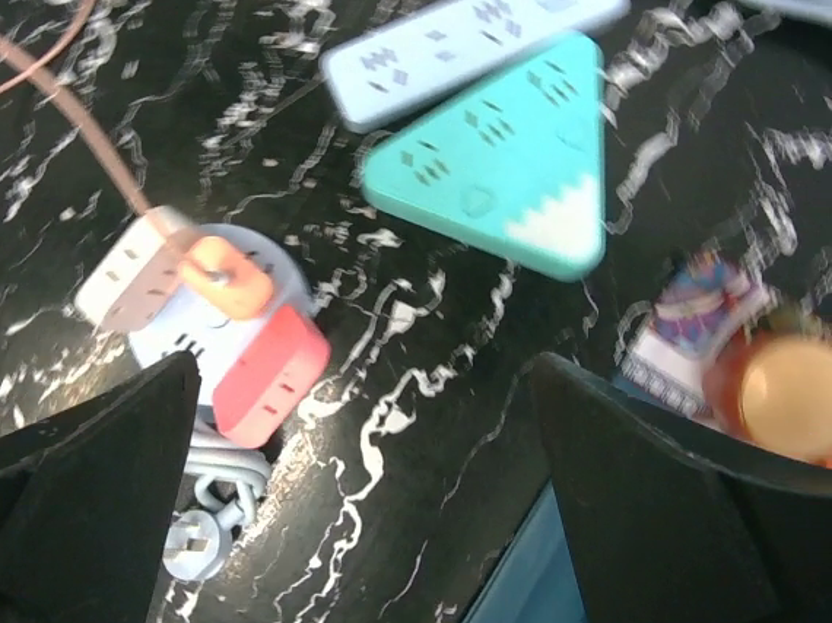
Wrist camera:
<question>As the wrist camera sees it, which direction, right or left, brings the gripper toward contact with the teal triangular socket @ (504, 159)?
[a] left
[b] right</question>
<answer>b</answer>
<question>If the arm carries something sideways from the red block @ (269, 368) to the white power strip @ (482, 32), which direction does it move across the picture, left or right?
[a] left
[b] right</question>
<answer>b</answer>
<question>Suppose the image is a map with north at the bottom. Is the teal triangular socket @ (504, 159) north of the orange plug @ (224, 277)?
[a] yes
[b] no</question>
<answer>b</answer>
<question>Which border of the image, right or left, is farther from the orange plug @ (224, 277)?
[a] left
[b] right</question>
<answer>b</answer>
<question>Sweeping your eyes across this photo in one direction, from which side, left or right, should you start so that the white power strip @ (482, 32) is seen before the red block @ (269, 368)?
[a] right
[b] left</question>
<answer>a</answer>
<question>Which side edge, right or left, could the orange plug @ (224, 277) reach with the shorter sideways trip?
[a] left
[b] right</question>
<answer>a</answer>
